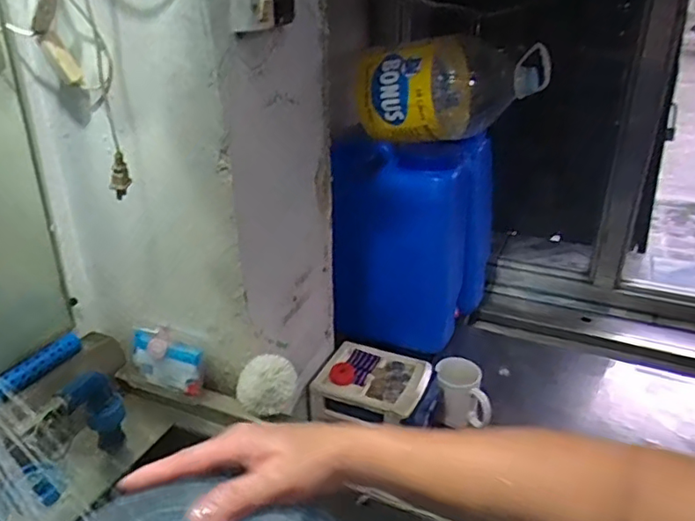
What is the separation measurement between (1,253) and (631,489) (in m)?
0.881

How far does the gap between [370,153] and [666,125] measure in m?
0.834

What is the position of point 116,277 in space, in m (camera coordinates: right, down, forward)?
(-0.301, 0.022, 0.760)

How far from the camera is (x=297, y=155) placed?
768mm

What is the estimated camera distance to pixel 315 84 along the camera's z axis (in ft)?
2.504

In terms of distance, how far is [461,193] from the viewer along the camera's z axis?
1.085m

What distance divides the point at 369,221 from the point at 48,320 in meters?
0.625

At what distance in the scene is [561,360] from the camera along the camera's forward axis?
1.175 metres

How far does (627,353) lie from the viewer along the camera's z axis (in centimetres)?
122.0

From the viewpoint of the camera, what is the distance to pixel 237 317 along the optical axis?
711 mm

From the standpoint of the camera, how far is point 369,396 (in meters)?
0.879

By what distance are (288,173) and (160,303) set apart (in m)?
0.237

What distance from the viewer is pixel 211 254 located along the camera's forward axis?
688 mm

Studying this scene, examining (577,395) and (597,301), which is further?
(597,301)

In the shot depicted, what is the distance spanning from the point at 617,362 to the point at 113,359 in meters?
0.936

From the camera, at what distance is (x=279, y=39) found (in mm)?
658

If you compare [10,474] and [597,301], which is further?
[597,301]

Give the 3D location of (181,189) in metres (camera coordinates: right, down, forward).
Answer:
(-0.189, -0.081, 0.666)

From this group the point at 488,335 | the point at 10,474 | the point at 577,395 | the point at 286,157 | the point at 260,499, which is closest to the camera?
the point at 260,499

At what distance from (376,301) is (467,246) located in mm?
231

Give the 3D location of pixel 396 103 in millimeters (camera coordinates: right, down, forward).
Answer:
(88, -284, 1055)

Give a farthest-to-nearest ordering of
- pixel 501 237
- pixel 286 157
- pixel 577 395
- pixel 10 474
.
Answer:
1. pixel 501 237
2. pixel 577 395
3. pixel 286 157
4. pixel 10 474

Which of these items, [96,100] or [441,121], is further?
[441,121]
